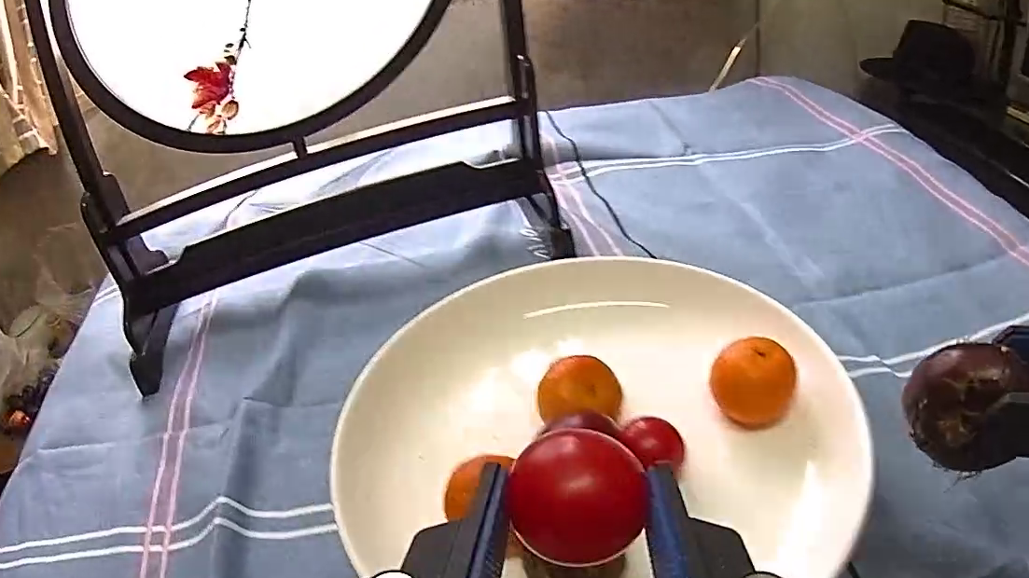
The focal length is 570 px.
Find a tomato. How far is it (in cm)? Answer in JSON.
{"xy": [577, 507], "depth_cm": 10.8}
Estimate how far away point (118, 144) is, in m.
0.84
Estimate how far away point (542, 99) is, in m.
1.09
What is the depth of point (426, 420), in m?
0.30
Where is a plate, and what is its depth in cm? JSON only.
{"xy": [434, 378], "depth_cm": 31.4}
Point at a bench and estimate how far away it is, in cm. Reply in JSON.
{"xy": [909, 247], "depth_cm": 40.8}
